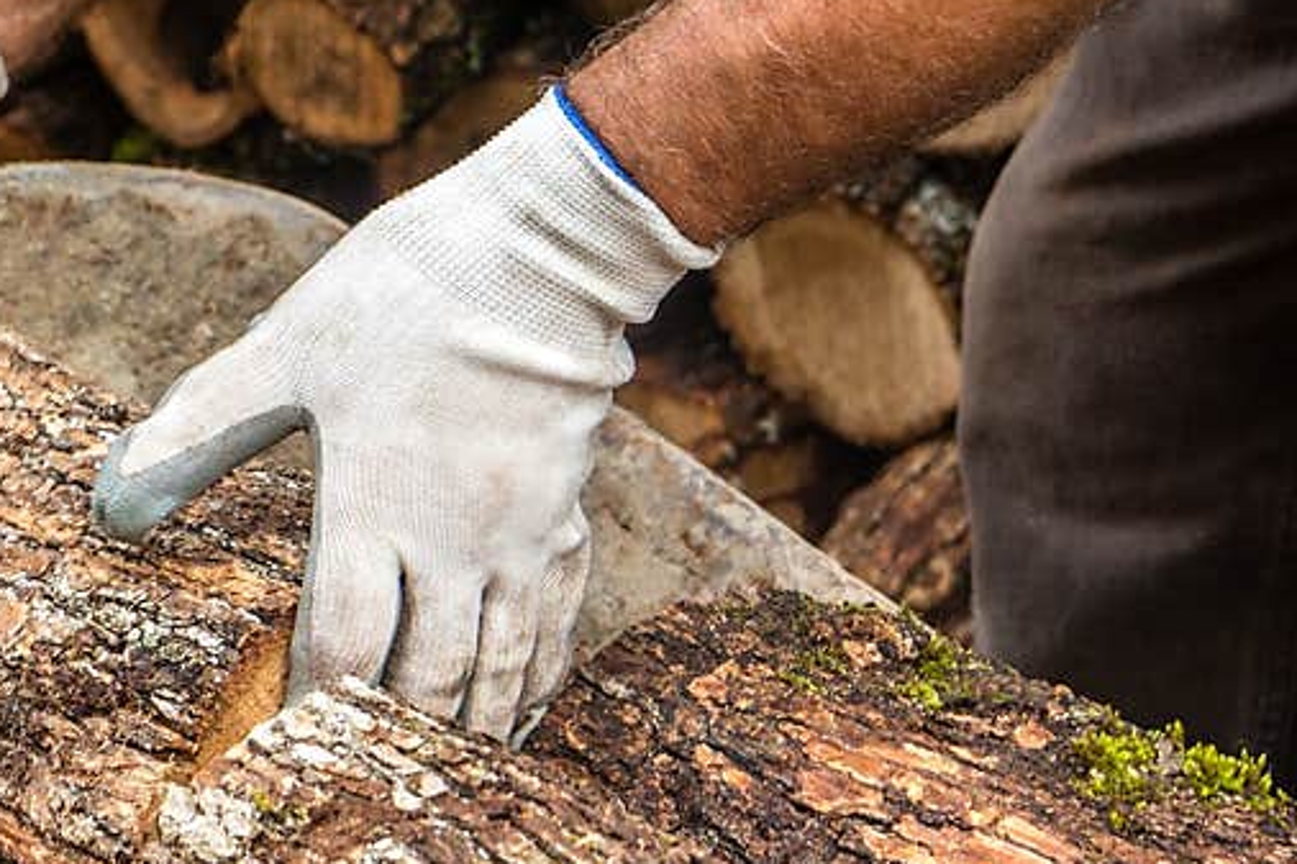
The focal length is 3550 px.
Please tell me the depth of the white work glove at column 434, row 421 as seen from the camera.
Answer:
~112.7 cm
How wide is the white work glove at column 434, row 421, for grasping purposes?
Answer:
~11.7 cm
